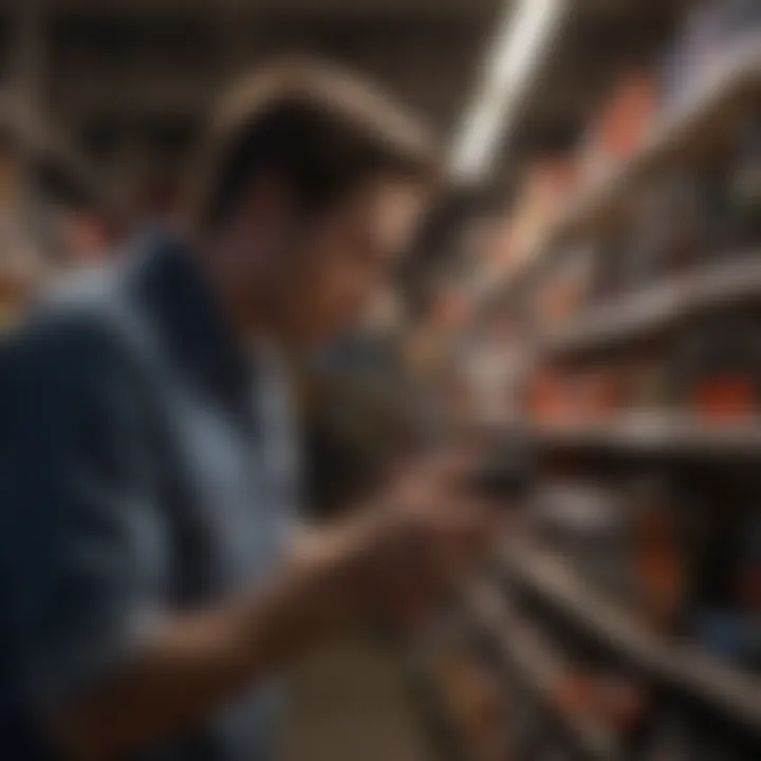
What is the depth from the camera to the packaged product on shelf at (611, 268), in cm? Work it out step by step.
Edge pixels: (616, 227), (609, 294)
Actual size across the view ≈ 19.4 cm
Size in pixels = √((616 - 609)² + (294 - 227)²) = 67 px
Focal length ≈ 1580 px
Depth = focal length × actual size / size in pixels = 1580 × 19.4 / 67 = 457.5 cm
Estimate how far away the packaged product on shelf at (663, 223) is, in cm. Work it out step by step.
Edge pixels: (694, 175), (627, 285)
Actual size across the view ≈ 31.0 cm
Size in pixels = √((694 - 627)² + (285 - 175)²) = 129 px
Depth = focal length × actual size / size in pixels = 1580 × 31.0 / 129 = 379.7 cm
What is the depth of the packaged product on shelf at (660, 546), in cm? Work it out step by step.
Edge pixels: (660, 484), (659, 629)
Actual size across the view ≈ 34.9 cm
Size in pixels = √((660 - 659)² + (629 - 484)²) = 145 px
Depth = focal length × actual size / size in pixels = 1580 × 34.9 / 145 = 380.3 cm
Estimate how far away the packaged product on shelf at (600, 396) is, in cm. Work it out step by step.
Edge pixels: (578, 392), (626, 392)
Actual size across the view ≈ 14.2 cm
Size in pixels = 626 - 578 = 48 px
Depth = focal length × actual size / size in pixels = 1580 × 14.2 / 48 = 467.4 cm
